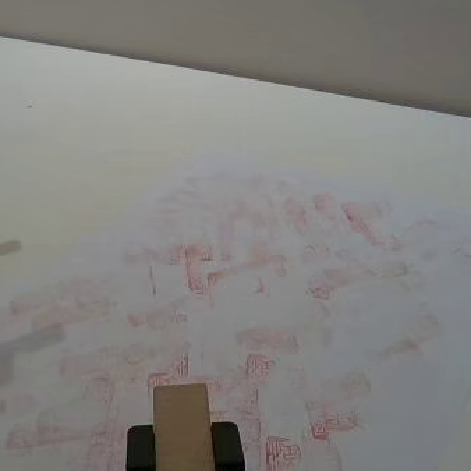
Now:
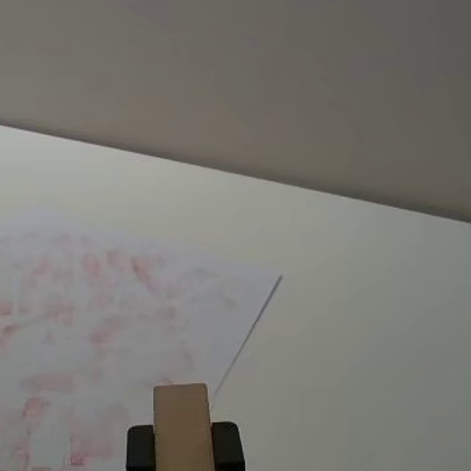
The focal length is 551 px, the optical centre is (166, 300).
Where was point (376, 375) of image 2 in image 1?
out of view
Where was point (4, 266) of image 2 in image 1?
[197, 209]
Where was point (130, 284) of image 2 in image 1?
[345, 234]
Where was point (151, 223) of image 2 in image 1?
[357, 167]
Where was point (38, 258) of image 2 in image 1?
[233, 201]
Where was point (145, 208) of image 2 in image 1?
[347, 151]
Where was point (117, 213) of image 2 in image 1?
[315, 156]
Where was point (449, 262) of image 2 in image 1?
out of view
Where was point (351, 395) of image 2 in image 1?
out of view
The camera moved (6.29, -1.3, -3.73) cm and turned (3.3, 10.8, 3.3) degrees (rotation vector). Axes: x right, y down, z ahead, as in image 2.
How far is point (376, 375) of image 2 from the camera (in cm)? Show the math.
In image 1: out of view, so can't triangulate
Estimated depth: about 29.7 cm
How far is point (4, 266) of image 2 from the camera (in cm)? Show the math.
In image 1: (197, 209)
Lens distortion: small
Without the rotation = (197, 209) rotated by (-3.3, -10.8, -3.3) degrees = (88, 242)
Shift in x = 88 - 4 = 84 px
Pixels from centre = 88 - 166 = -78 px
Depth = (focal length * move right - pixels from centre * move ahead) / shift = (551 * 6.29 - (-78) * (-3.73)) / 84 = (3465.79 - 290.94) / 84 = 3174.85 / 84 = 37.8 cm
